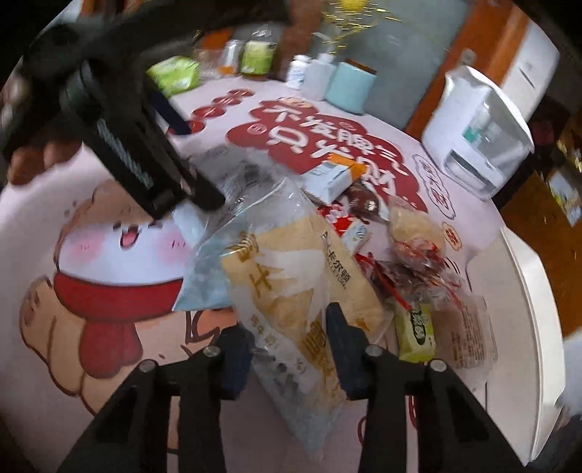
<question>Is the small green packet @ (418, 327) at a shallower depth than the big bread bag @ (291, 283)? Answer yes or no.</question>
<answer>no</answer>
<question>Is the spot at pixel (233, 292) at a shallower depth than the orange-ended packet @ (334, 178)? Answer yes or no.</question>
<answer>yes</answer>
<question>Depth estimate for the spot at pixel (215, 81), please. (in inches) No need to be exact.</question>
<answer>about 16 inches</answer>
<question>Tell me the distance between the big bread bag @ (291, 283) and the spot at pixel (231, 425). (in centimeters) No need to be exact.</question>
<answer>about 10 centimeters</answer>
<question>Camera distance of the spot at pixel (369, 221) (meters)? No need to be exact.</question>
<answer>about 0.24 meters</answer>
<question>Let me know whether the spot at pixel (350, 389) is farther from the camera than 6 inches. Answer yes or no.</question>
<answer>no</answer>
